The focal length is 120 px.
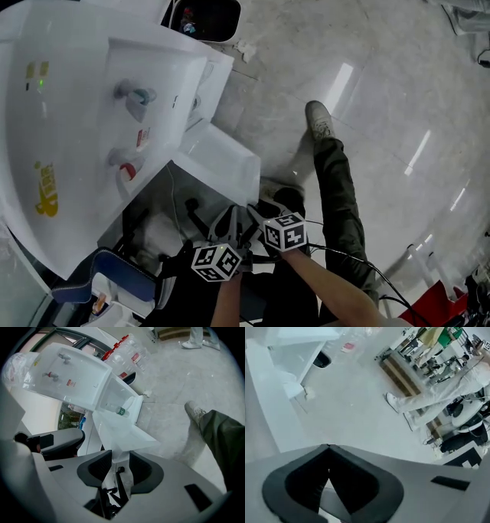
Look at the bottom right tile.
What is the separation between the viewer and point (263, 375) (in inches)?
4.48

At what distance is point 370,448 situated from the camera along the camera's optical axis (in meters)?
0.86

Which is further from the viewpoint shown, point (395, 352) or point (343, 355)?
point (395, 352)

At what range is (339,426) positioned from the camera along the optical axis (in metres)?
0.72

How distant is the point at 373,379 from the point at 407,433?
0.75m

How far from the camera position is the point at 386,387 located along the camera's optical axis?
1.59 m

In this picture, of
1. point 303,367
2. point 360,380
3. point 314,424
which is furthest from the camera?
point 360,380

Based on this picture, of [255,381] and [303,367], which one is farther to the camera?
[303,367]

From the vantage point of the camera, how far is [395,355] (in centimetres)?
206.2

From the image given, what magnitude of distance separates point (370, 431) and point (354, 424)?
16.3 cm

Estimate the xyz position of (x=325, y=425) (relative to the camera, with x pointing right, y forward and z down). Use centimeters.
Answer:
(-23.0, 63.7, 1.0)

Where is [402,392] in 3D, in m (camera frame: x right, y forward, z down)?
(0.638, 2.085, -0.547)

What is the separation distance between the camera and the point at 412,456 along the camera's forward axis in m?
1.33

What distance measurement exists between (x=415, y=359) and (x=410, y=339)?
1.854 feet

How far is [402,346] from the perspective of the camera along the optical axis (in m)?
2.47

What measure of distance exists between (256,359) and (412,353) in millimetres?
3526

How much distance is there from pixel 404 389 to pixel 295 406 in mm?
1979

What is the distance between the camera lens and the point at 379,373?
5.405 ft

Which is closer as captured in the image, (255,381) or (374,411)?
(255,381)

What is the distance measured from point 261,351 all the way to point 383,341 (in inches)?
51.96

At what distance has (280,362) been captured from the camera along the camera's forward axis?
362 millimetres

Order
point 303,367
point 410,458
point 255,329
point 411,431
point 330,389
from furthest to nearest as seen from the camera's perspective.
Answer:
point 411,431, point 410,458, point 330,389, point 303,367, point 255,329

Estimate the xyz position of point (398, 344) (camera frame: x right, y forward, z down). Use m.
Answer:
(0.717, 2.001, -1.499)
